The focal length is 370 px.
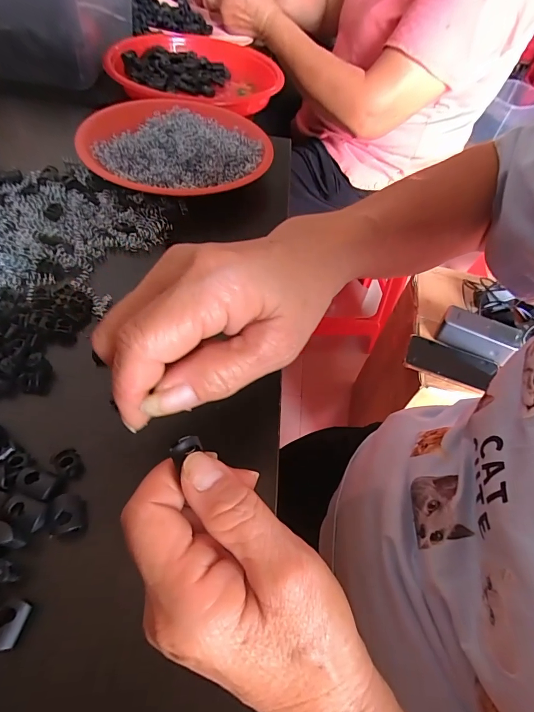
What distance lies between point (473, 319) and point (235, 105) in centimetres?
50.0

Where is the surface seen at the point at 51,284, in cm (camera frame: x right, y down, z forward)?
(-16.9, -5.4, 29.9)

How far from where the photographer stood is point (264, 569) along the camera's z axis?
0.409 ft

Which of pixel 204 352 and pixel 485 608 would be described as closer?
pixel 204 352

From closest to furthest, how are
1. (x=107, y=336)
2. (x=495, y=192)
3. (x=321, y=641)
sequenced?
1. (x=321, y=641)
2. (x=107, y=336)
3. (x=495, y=192)

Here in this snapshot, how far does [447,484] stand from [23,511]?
261 millimetres

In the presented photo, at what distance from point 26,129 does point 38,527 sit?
0.48 meters

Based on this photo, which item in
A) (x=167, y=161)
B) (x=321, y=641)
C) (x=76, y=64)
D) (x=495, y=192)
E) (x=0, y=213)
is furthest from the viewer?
(x=76, y=64)

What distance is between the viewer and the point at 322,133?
824 millimetres

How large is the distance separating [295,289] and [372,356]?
87.2 cm

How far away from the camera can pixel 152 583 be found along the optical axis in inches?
4.86

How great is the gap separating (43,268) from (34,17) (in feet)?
1.28

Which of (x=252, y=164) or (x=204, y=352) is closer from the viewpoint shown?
(x=204, y=352)

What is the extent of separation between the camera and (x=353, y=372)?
1167 mm

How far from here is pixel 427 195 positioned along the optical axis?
256 millimetres

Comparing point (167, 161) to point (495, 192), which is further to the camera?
point (167, 161)

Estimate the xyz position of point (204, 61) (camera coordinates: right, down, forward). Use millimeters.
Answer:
(-93, -442, 588)

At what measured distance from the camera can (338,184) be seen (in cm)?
79.0

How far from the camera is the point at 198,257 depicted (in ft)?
0.46

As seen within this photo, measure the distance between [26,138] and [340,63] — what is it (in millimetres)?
493

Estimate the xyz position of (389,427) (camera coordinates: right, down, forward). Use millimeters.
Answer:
(124, 73, 358)

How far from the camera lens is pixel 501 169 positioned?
0.27 metres

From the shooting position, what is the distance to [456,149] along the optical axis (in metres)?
0.79
